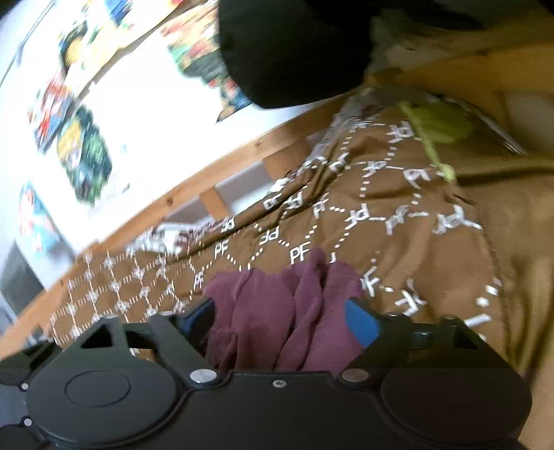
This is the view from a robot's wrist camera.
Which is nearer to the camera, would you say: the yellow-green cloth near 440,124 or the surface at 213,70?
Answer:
the yellow-green cloth near 440,124
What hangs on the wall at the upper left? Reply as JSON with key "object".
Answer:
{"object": "colourful pictures"}
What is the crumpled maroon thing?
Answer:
a piece of cloth
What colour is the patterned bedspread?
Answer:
The bedspread is brown with a white pattern.
